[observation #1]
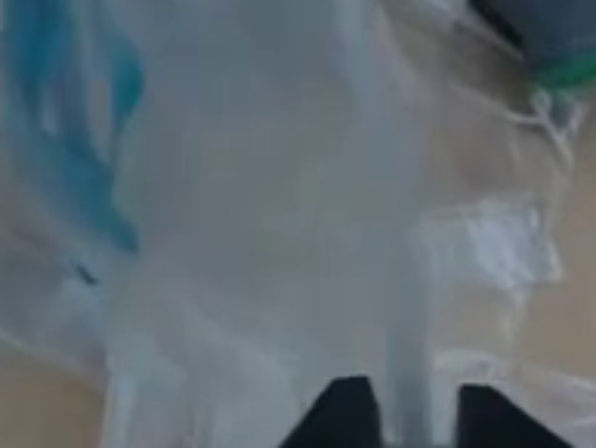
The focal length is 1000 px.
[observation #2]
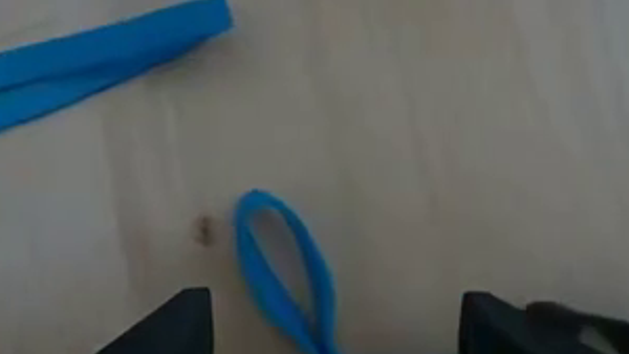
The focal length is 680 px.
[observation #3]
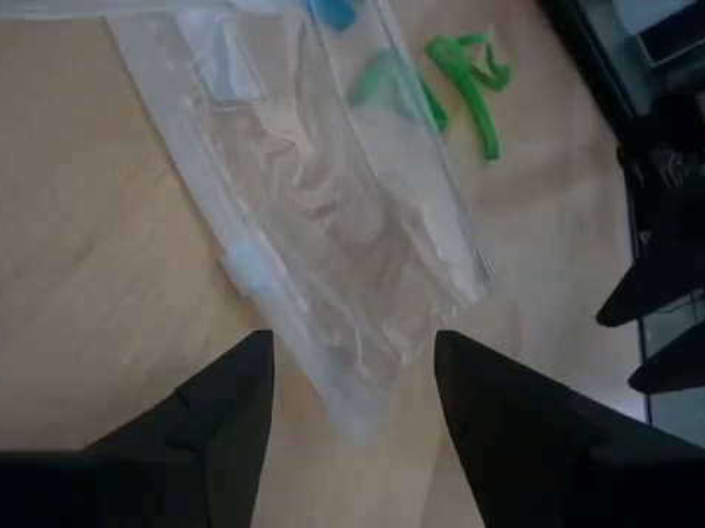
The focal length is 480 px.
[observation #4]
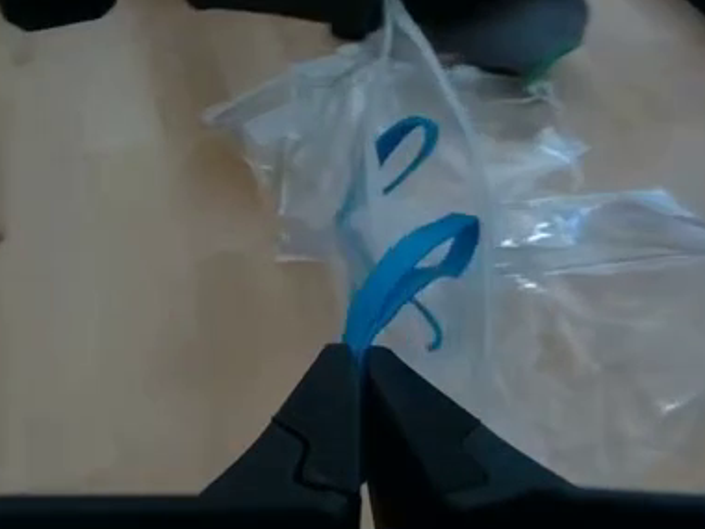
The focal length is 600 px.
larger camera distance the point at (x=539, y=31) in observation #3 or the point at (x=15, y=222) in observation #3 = The point at (x=539, y=31) in observation #3.
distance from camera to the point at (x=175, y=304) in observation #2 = 9.6 cm.
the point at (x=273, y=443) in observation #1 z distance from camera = 21.8 cm.
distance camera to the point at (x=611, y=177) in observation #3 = 48.6 cm.
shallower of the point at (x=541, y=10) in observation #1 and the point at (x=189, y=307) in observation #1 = The point at (x=189, y=307) in observation #1.
